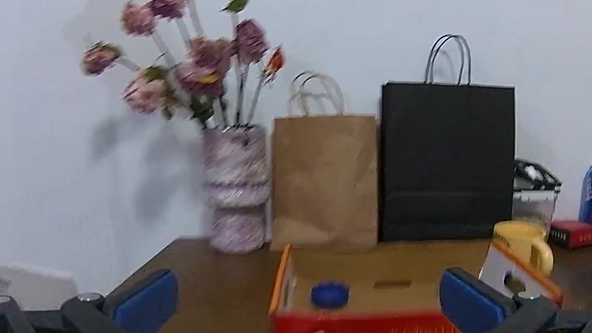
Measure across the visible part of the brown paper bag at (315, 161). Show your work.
Real size ≈ 20.7 cm
Endpoints: (272, 161), (376, 161)
Size in pixels = 376 − 272 = 104 px
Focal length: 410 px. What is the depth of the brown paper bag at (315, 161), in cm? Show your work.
Depth = focal length × real size ÷ size in pixels = 410 × 20.7 ÷ 104 = 81.6 cm
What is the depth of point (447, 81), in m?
0.810
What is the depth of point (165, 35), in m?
0.830
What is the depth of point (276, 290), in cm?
44.3
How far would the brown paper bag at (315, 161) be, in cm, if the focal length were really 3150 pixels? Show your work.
Depth = focal length × real size ÷ size in pixels = 3150 × 20.7 ÷ 104 = 627.0 cm
